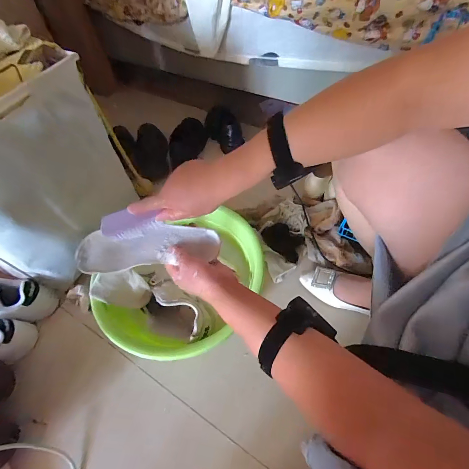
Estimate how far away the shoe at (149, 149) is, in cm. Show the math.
Edge pixels: (149, 123), (153, 182)
Actual size parallel to the image plane ≈ 21.5 cm
Size in the image = √((153 − 149)² + (182 − 123)²) = 59 px
Focal length ≈ 280 px
Depth = focal length × actual size / size in the image = 280 × 21.5 / 59 = 102.0 cm
